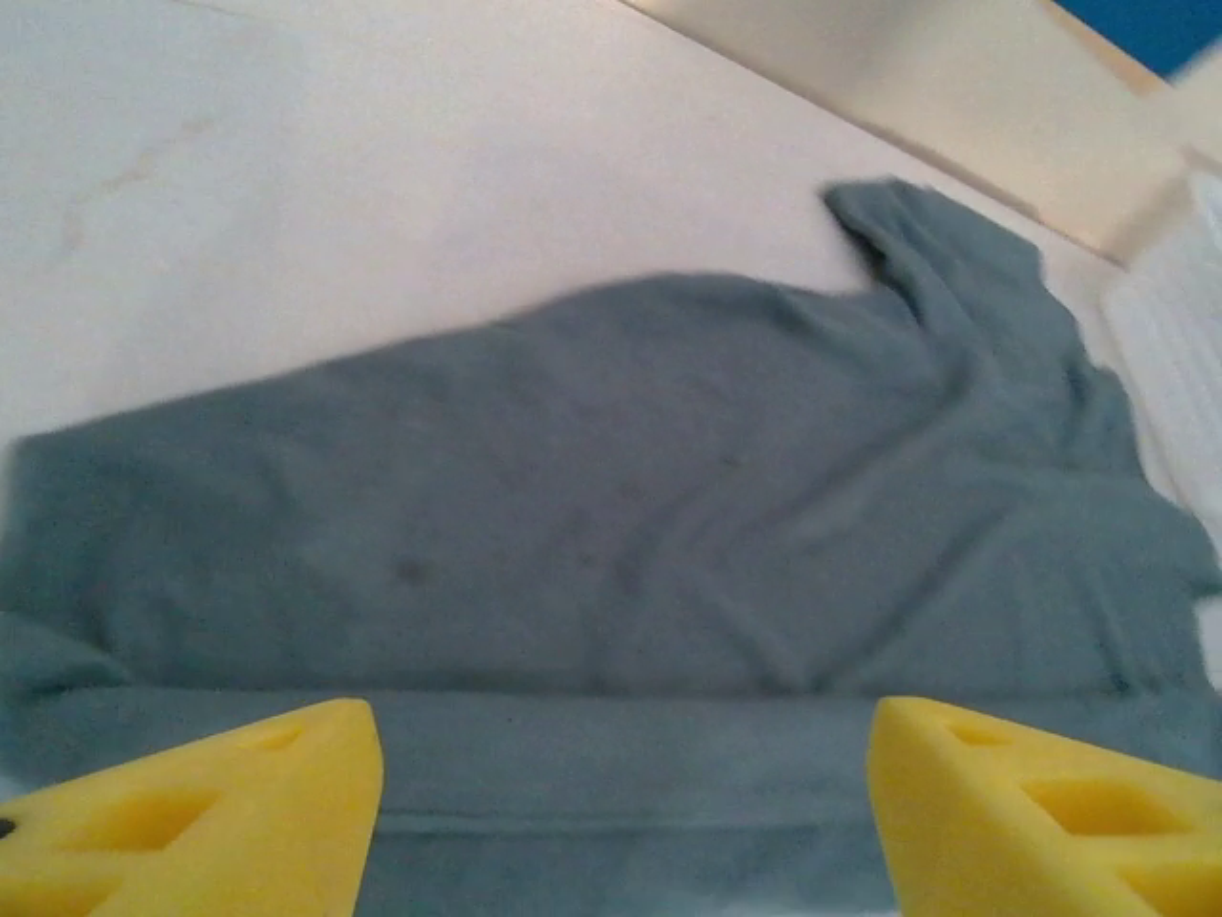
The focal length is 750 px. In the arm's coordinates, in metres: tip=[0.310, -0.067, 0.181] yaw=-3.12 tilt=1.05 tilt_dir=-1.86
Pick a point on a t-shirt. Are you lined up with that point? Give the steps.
T-shirt: at (669, 497)
Going straight down, the gripper lands at: (360, 821)
Gap right in the image ≈ 0.109 m
Gap up in the image ≈ 0.130 m
Image right, in the arm's axes = (cos(yaw), sin(yaw)) = (cos(-3.12), sin(-3.12)) = (-1.000, -0.022)
Image up, in the arm's axes = (-sin(yaw), cos(yaw)) = (0.022, -1.000)
Move = gap right × image right + gap up × image up = 0.109 × (-1.000, -0.022) + 0.130 × (0.022, -1.000) = (-0.106, -0.132) m
Goal = tip + move = (0.310, -0.067) + (-0.106, -0.132) = (0.204, -0.199) m
Length of the move = √((-0.106)² + (-0.132)²) = 0.169 m
Lined up (within 0.02 m)? 0.169 ≥ 0.02, so no
